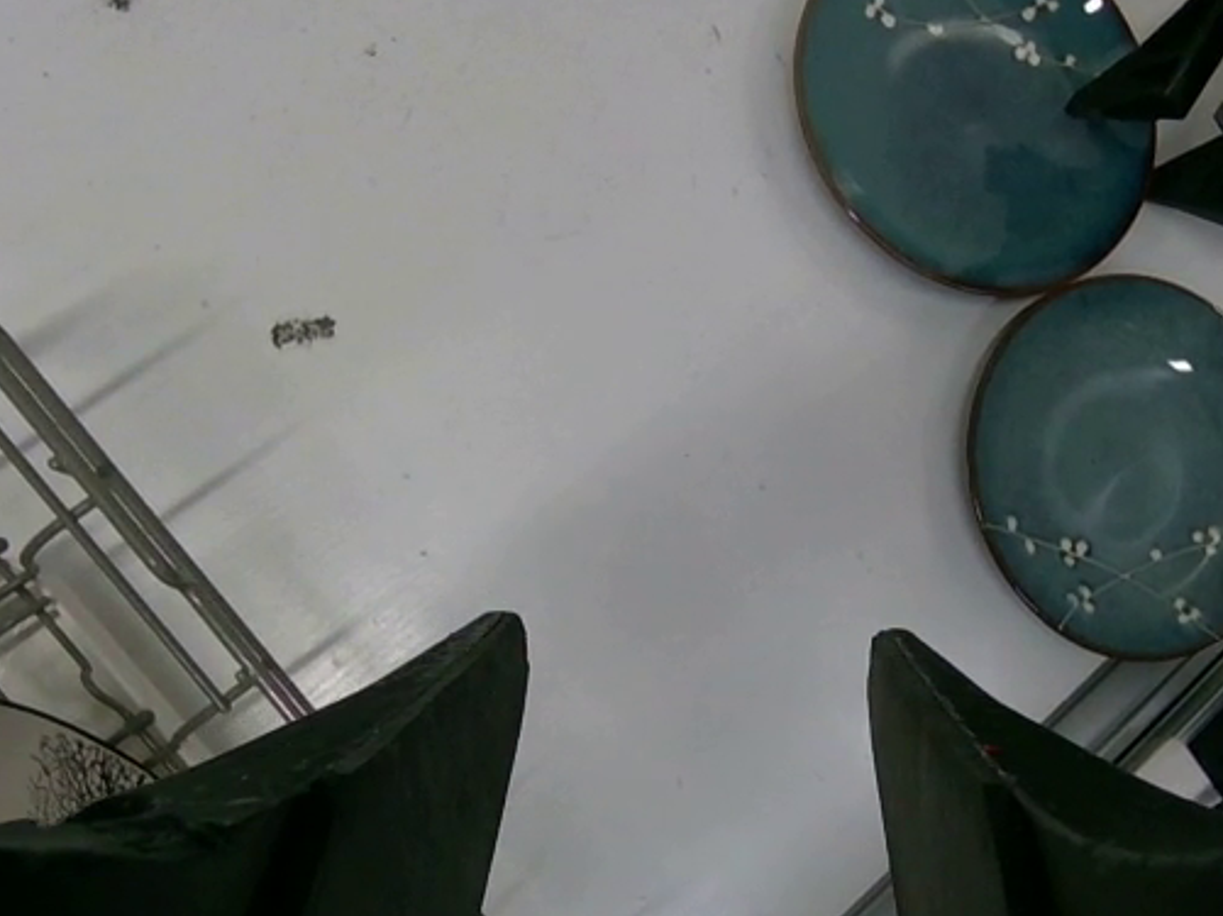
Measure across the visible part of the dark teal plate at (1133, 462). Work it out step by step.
Actual span ≈ 21.0 cm
Edge pixels: (1133, 277), (1133, 658)
Span in the image = 658 - 277 = 381 px
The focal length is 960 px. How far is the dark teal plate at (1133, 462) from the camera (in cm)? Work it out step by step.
Distance from the camera = focal length · actual span / span in the image = 960 · 21.0 / 381 = 52.9 cm
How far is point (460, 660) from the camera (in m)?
0.119
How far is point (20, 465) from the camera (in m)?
0.402
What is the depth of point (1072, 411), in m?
0.531
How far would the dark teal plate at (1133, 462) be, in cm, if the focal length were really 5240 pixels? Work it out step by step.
Distance from the camera = focal length · actual span / span in the image = 5240 · 21.0 / 381 = 288.8 cm
